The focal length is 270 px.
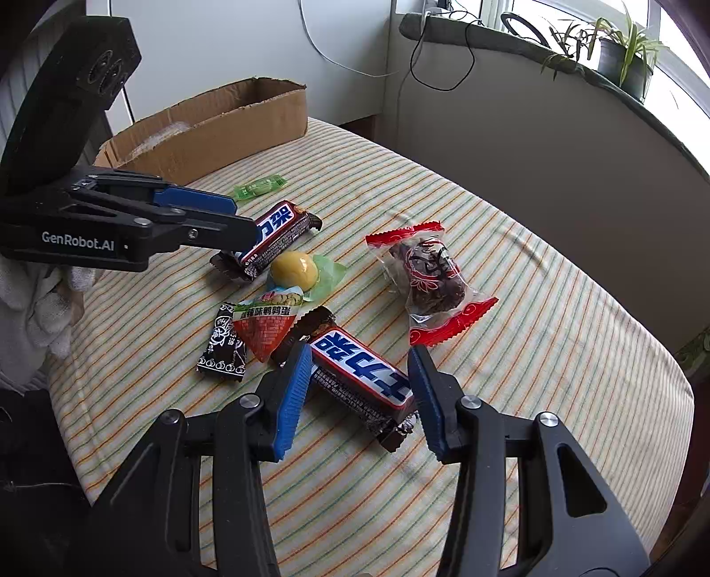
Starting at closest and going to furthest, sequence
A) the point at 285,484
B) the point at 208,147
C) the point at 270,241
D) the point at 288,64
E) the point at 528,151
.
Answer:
1. the point at 285,484
2. the point at 270,241
3. the point at 208,147
4. the point at 288,64
5. the point at 528,151

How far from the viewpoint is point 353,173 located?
0.814 feet

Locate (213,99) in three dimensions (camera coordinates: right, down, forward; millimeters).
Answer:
(-218, -276, 307)

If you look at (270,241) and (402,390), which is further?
(270,241)

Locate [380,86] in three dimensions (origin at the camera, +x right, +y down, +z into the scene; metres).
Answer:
(0.067, -0.532, 0.613)

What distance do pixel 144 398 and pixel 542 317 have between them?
0.877 ft

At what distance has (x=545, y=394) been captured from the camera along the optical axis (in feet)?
0.42

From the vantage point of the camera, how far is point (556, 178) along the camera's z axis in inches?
17.24

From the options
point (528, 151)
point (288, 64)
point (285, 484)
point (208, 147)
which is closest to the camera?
point (285, 484)

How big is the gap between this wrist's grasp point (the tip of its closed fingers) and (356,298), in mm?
47

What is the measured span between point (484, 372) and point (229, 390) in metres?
0.14

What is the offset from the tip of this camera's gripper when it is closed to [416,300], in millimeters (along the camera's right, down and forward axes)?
(32, -25, 19)

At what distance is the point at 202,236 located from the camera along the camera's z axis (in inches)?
4.55

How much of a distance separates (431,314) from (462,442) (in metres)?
0.09

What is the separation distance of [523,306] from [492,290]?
27 mm

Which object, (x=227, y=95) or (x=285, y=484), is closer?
(x=285, y=484)

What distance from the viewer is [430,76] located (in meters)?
0.50

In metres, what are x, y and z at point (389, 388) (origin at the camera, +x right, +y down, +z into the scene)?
(0.015, 0.049, 0.117)

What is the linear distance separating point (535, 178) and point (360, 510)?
638mm

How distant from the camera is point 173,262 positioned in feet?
0.58

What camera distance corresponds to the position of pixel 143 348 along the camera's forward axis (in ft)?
0.44

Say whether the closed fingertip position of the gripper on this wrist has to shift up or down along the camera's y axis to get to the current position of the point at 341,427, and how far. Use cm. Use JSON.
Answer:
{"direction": "down", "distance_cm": 3.6}

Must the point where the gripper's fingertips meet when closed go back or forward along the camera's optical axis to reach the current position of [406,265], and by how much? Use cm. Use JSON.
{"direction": "forward", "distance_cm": 2.6}

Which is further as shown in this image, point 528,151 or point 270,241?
point 528,151

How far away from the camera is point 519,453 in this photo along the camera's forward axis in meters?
0.06

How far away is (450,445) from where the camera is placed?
0.06m

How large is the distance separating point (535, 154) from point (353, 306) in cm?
55.2
